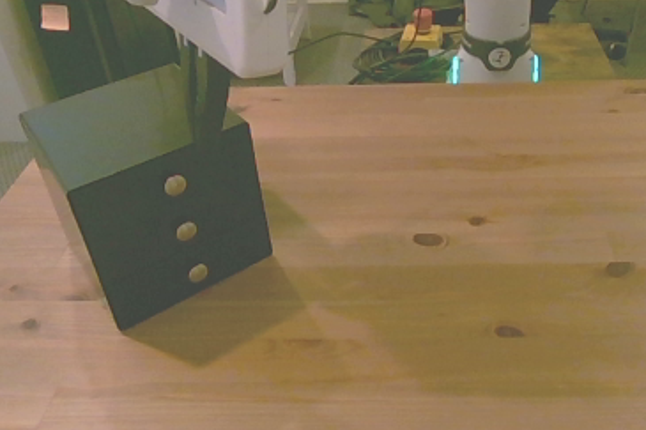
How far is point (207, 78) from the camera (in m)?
0.543
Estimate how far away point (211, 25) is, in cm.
48.9
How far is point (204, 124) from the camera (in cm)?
57.0
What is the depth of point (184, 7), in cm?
51.9
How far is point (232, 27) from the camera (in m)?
0.464
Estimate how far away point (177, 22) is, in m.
0.535
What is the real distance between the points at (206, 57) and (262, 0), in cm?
9.8
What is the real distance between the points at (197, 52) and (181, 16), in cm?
2.9
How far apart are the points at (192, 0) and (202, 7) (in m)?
0.018
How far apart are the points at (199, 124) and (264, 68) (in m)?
0.123
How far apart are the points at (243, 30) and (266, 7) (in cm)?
2.2
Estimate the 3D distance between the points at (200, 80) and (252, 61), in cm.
9.6
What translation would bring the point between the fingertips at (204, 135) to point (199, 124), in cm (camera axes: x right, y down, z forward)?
0.1, -0.9, -2.1
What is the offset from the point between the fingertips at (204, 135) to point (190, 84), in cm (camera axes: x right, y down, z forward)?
-0.4, -4.2, -2.7
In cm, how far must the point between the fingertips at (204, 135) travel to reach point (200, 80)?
6.4
